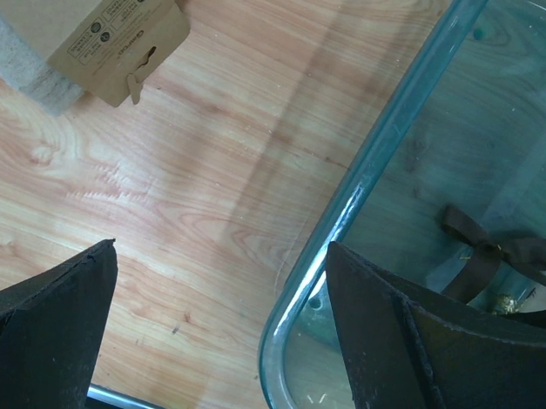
<question>From the camera's view, which way should the gripper move to get away from the cardboard-labelled pack at 102,35: left or right?
a) right
b) left</question>
<answer>a</answer>
<question>Is it accurate to tell a viewer of this photo that the cardboard-labelled pack at 102,35 sits on the right side of the brown bow at 530,254?
a) yes
b) no</question>
<answer>b</answer>
<question>A time-of-flight sensor at the camera times light round trips. Which gives the shorter round trip: the brown bow at 530,254 or the cardboard-labelled pack at 102,35?
a) the cardboard-labelled pack
b) the brown bow</question>
<answer>a</answer>
<question>Would a camera move just long enough to touch the cardboard-labelled pack at 102,35 be too short to touch the brown bow at 530,254?
a) yes
b) no</question>
<answer>a</answer>
<question>Would the cardboard-labelled pack at 102,35 have a bigger row number than the brown bow at 530,254 in an image array where row 0 is the top?
a) no
b) yes</question>
<answer>a</answer>
